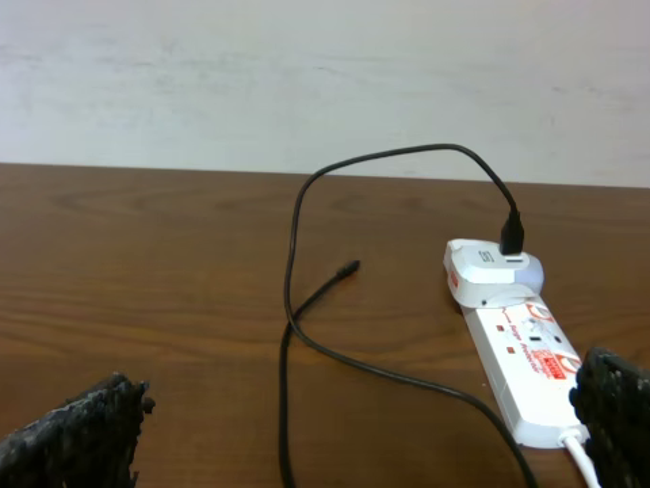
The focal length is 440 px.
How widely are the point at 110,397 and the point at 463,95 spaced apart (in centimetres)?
54.3

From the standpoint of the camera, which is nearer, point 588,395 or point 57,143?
point 588,395

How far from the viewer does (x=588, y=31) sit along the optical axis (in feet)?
1.619

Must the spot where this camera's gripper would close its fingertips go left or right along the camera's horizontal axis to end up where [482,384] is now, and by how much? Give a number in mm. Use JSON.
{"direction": "right", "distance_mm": 105}

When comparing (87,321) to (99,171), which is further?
(99,171)

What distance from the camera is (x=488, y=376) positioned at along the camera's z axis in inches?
11.83

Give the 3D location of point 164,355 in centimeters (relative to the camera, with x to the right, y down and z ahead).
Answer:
(-11.5, 8.1, 32.1)

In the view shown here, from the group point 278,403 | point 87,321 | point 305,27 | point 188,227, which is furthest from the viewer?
point 305,27

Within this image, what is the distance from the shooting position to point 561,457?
0.250 metres

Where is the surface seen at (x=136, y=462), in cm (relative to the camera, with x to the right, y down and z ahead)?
(-10.7, 12.5, 25.3)

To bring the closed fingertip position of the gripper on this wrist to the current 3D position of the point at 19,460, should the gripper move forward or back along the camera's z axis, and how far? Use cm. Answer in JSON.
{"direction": "back", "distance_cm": 2.8}

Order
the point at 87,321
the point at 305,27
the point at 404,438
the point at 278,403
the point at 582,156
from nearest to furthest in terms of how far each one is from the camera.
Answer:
the point at 404,438
the point at 278,403
the point at 87,321
the point at 305,27
the point at 582,156

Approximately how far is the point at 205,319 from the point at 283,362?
0.262 feet

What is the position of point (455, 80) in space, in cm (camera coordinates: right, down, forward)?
(16.1, -20.0, 53.2)

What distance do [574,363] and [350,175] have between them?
1.257ft

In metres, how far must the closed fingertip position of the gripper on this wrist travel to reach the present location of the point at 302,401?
0.205

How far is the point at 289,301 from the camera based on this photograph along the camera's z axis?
36.7 cm

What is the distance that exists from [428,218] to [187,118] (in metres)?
0.338

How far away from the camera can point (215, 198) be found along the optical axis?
530 millimetres

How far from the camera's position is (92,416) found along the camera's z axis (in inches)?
3.28

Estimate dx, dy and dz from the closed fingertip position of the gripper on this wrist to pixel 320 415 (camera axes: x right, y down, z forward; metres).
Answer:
(-0.006, 0.074, 0.183)

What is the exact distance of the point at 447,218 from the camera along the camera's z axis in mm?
494

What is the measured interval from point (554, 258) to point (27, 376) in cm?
45.4

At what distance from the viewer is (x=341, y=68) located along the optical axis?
21.07 inches

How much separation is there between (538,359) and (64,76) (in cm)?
62.0

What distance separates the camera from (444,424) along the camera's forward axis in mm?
272
